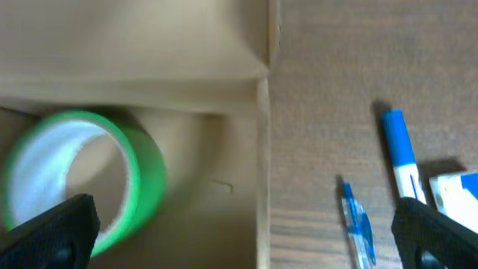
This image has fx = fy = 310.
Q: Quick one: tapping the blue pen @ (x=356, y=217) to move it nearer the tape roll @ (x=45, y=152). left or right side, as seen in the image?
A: right
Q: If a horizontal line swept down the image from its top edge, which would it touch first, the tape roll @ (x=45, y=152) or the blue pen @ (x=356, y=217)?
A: the tape roll
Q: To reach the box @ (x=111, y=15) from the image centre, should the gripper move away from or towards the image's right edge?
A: away from
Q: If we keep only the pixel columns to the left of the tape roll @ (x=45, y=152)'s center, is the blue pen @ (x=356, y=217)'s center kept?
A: no
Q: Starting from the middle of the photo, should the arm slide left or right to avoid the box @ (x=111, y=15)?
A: right
